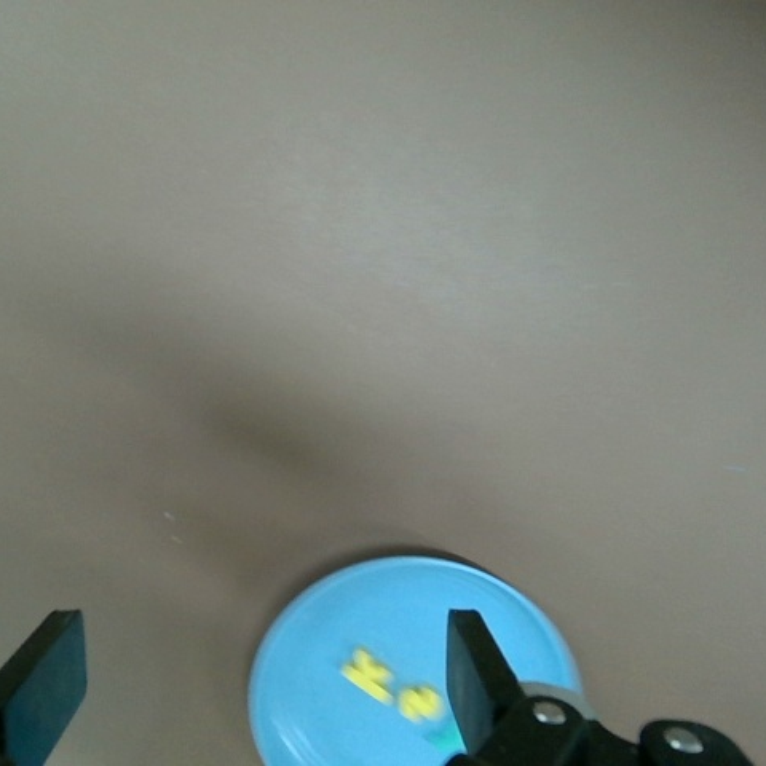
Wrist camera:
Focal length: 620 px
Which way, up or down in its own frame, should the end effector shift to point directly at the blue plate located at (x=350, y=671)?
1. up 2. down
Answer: 2.
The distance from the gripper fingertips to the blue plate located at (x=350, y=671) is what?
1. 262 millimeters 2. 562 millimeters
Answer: 1.
